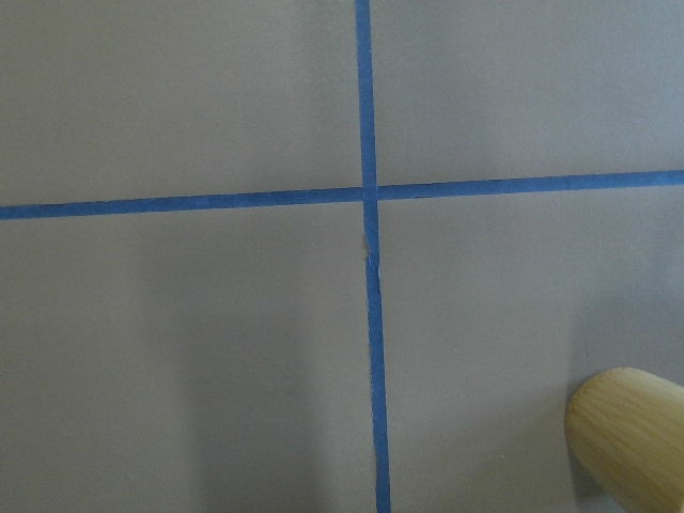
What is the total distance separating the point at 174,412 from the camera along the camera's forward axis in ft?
1.161

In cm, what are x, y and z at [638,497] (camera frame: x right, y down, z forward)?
(14.8, 12.2, 24.7)

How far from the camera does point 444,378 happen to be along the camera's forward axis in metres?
0.347

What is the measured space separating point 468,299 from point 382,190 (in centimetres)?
9.8

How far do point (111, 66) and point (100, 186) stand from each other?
87 millimetres

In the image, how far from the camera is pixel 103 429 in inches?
14.00

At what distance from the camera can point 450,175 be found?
0.347m

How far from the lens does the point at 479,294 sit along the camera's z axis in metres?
0.346

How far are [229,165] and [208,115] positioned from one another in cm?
3.8

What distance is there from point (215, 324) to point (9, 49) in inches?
9.89

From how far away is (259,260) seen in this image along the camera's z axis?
1.154ft

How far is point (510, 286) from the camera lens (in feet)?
1.133

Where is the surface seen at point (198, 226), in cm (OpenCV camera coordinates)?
(-10.4, -2.1, 35.3)

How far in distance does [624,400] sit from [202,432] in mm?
278

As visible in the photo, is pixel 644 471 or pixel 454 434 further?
pixel 454 434

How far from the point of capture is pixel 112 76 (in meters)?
0.355

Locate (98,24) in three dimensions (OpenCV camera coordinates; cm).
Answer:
(-17.7, -16.7, 35.6)

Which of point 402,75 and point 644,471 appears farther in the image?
point 402,75

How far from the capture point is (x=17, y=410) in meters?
0.358

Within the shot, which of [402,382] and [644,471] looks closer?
[644,471]

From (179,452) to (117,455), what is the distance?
45 mm
